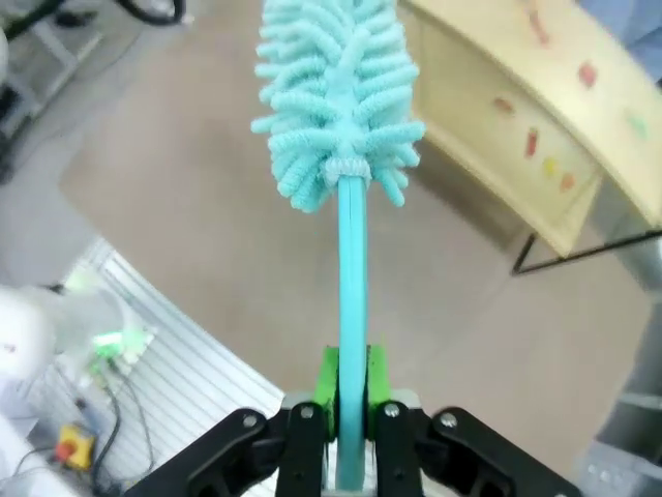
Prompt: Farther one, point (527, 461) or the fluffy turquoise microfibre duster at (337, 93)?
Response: The fluffy turquoise microfibre duster at (337, 93).

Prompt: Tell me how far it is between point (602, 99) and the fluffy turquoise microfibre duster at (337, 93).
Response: 347 mm.

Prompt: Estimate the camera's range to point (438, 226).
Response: 623 mm.

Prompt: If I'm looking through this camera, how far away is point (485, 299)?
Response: 611 mm.

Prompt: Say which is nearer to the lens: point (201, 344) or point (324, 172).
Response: Point (324, 172).

